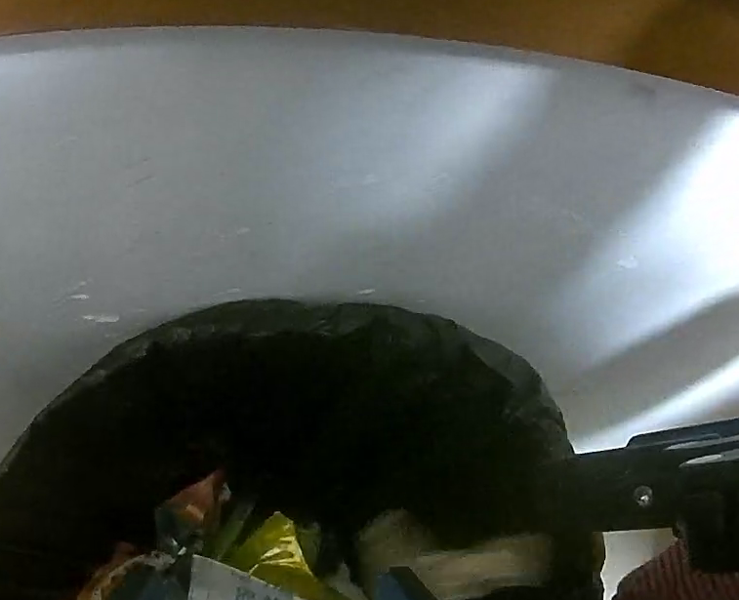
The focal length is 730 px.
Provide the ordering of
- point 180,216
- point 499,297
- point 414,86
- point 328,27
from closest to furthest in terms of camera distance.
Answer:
point 328,27 < point 414,86 < point 180,216 < point 499,297

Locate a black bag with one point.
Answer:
(310,378)

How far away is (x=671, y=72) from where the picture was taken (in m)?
0.214

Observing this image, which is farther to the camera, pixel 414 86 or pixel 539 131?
pixel 539 131

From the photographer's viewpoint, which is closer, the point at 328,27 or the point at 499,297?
the point at 328,27

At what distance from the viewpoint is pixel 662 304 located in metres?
0.398

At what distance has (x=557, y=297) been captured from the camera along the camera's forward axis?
365 mm

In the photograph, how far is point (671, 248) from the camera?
0.339 metres

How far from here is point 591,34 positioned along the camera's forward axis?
19.2 centimetres

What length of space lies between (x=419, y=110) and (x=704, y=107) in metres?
0.111

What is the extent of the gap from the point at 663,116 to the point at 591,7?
8.1 centimetres

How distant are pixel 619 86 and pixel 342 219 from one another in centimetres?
10.9

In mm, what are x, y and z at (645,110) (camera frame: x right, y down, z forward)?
(99, -69, 242)

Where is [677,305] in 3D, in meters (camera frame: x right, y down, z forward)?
(0.181, -0.001, 0.404)

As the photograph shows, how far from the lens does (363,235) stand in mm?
278

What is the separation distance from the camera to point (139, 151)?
0.209m

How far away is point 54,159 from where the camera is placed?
0.661ft

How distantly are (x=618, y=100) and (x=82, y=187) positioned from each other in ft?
0.584
